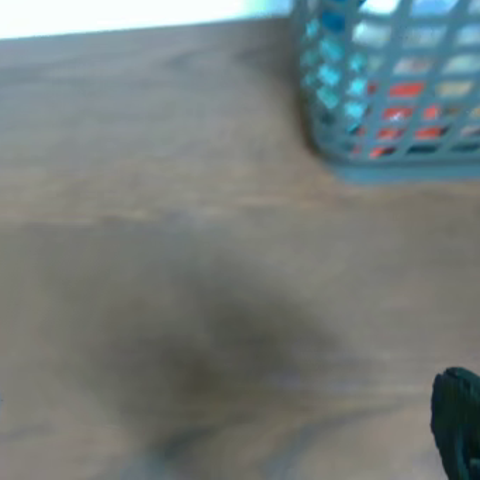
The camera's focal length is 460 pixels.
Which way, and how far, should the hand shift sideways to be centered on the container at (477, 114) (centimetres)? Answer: Right: 21.3 cm.
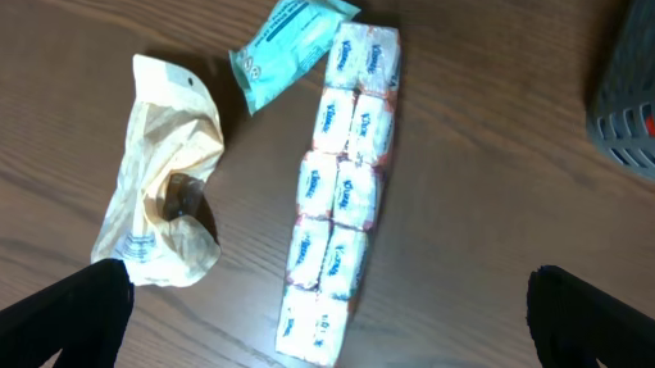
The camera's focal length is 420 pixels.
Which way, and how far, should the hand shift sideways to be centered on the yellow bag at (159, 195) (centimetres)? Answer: Left: 15.0 cm.
